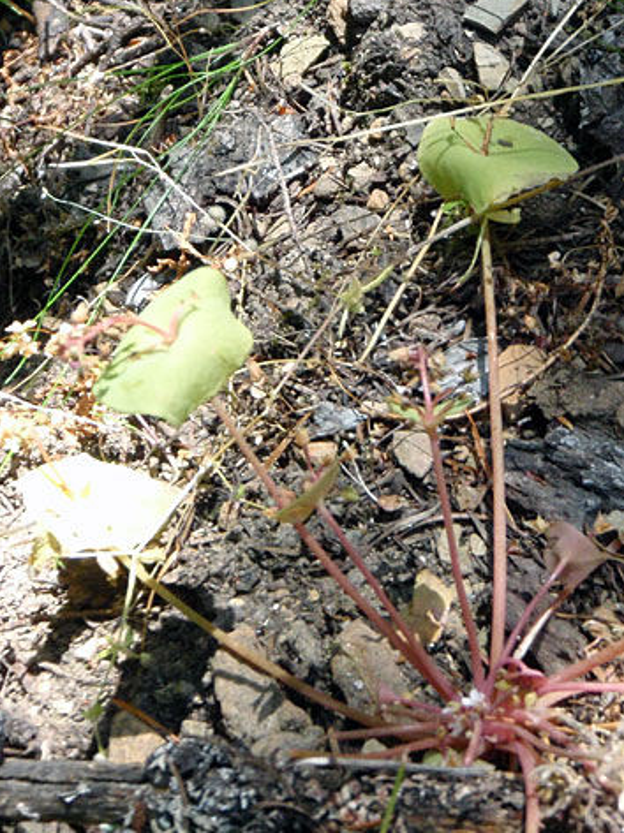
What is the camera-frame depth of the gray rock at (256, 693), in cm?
28.3
